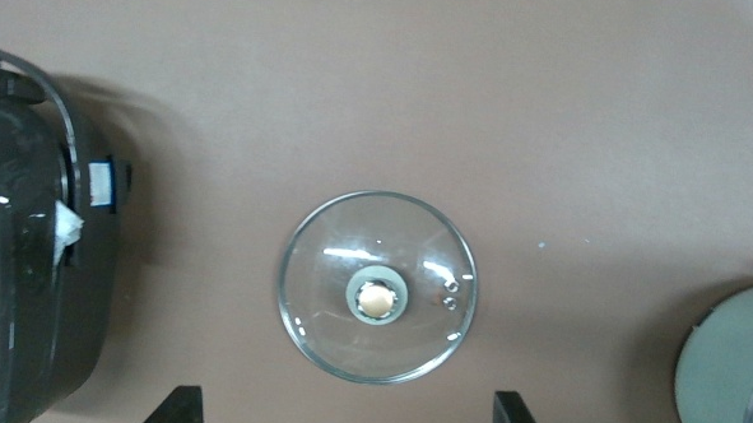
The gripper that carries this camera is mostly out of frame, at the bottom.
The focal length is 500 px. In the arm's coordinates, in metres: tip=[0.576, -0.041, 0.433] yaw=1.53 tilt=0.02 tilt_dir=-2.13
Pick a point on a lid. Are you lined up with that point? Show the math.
Lid: at (379, 284)
Spot straight below the gripper: (378, 254)
Gap right in the image ≈ 0.002 m
Gap up in the image ≈ -0.028 m
Image right, in the arm's axes = (cos(yaw), sin(yaw)) = (cos(1.53), sin(1.53)) = (0.041, 0.999)
Image up, in the arm's axes = (-sin(yaw), cos(yaw)) = (-0.999, 0.041)
Move = gap right × image right + gap up × image up = 0.002 × (0.041, 0.999) + (-0.028) × (-0.999, 0.041) = (0.028, 0.001) m
Target = tip + move = (0.576, -0.041) + (0.028, 0.001) = (0.604, -0.040) m
Distance to move = √(0.028² + 0.001²) = 0.028 m
Lined up (within 0.02 m)? 0.028 ≥ 0.02, so no
